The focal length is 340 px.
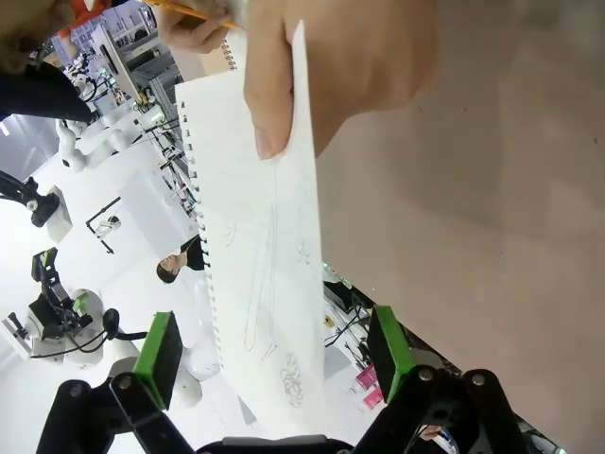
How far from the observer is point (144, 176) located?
91.95 inches

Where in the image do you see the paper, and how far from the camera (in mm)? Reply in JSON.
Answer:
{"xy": [260, 237], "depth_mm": 170}

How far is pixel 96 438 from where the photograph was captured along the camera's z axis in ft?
0.267

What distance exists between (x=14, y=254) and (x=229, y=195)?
316.6 cm

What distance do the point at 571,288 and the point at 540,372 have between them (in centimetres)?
13.6

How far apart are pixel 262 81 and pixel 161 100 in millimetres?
2086

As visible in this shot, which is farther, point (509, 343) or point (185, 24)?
point (185, 24)

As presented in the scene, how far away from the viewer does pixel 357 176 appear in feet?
1.166

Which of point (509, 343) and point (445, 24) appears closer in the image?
point (445, 24)

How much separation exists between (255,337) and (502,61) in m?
0.207

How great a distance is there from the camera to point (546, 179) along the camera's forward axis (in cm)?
16.7

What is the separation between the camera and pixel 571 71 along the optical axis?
0.377ft

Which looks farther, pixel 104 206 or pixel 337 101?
pixel 104 206

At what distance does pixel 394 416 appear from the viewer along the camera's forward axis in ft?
0.257

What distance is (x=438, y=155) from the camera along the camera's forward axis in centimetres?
23.9

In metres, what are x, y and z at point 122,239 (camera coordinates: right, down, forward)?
(-1.359, 0.041, 2.348)

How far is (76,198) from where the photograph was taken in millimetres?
2191

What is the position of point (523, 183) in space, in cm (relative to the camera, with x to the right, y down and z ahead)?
(13.9, -3.2, 18.5)
